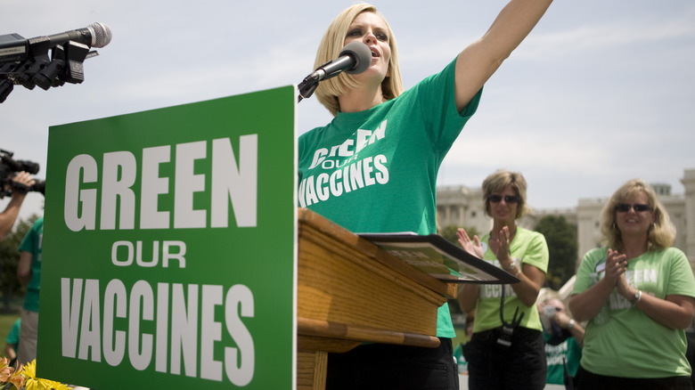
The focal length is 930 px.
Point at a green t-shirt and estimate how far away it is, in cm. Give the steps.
Location: (386, 162)
Edges: (343, 226), (453, 63)
Apparent size = sqrt((453 - 343)^2 + (226 - 63)^2) = 197 px
True size: about 44.3 cm
Depth = focal length * true size / apparent size = 930 * 44.3 / 197 = 209.1 cm
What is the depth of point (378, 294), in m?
1.795
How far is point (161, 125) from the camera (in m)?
1.759
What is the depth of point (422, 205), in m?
2.055
